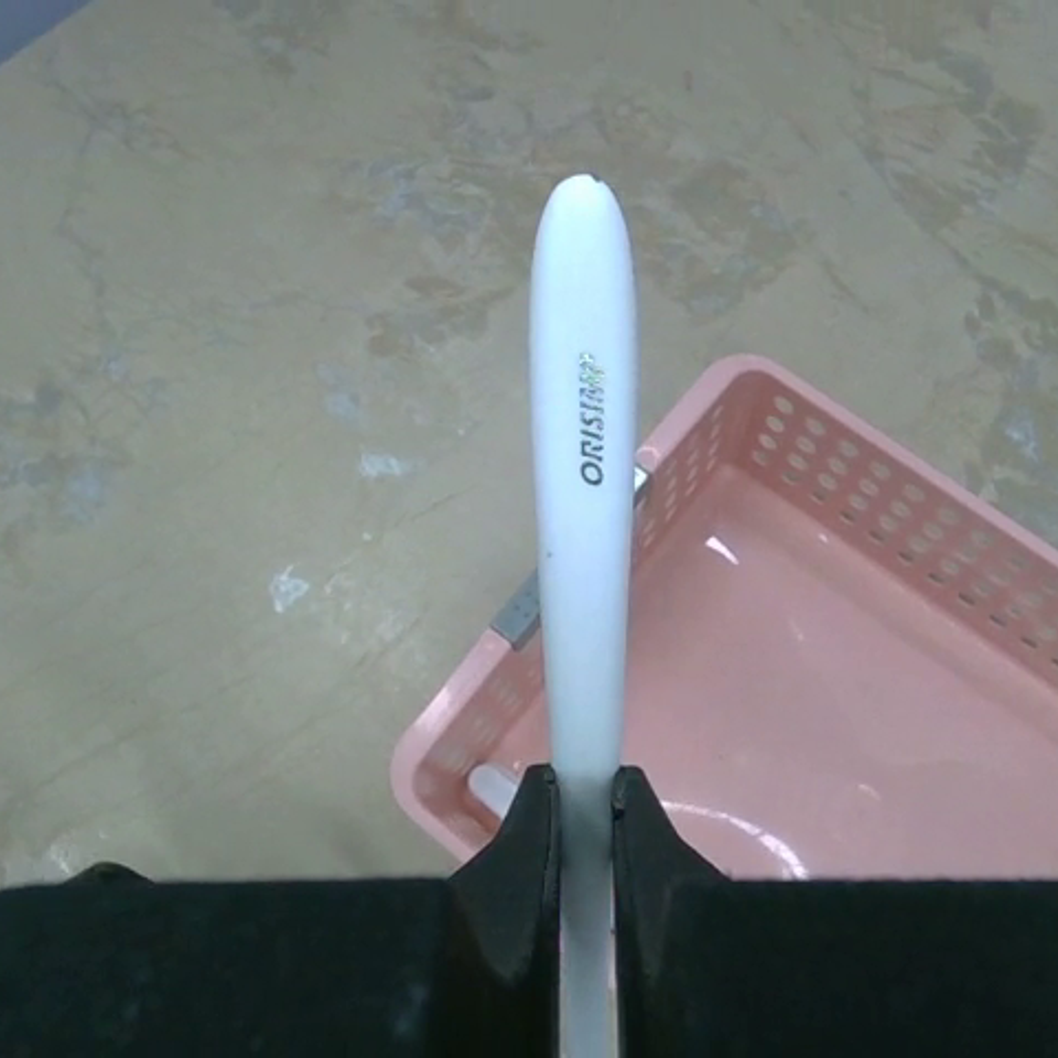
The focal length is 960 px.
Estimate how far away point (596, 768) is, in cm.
14.2
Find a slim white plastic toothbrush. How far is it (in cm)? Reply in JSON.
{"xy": [585, 373], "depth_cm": 13.4}
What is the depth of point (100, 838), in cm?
38.6
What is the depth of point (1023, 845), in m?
0.385
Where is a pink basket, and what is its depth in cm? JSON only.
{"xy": [922, 710], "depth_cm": 40.3}
